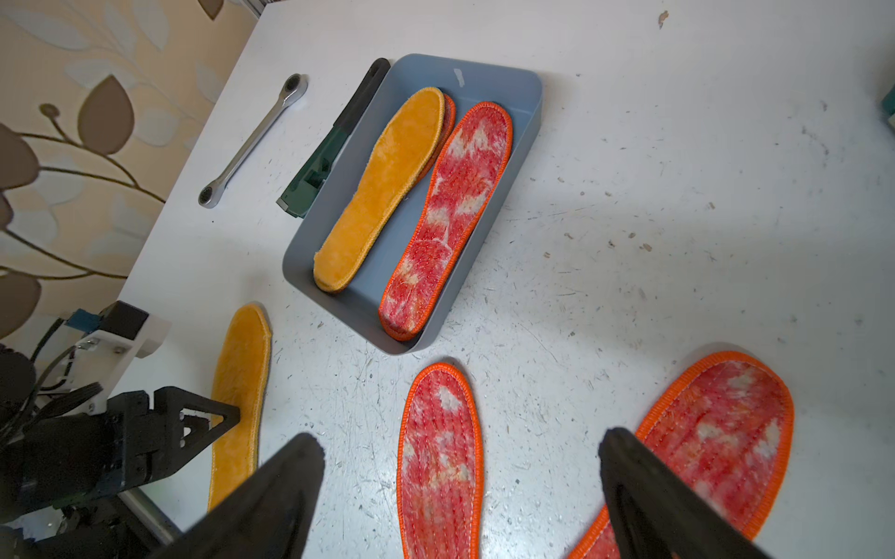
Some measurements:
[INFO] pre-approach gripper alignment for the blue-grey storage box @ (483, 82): 0.03 meters right and 0.11 meters up.
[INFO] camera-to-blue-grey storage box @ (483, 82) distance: 0.33 meters.
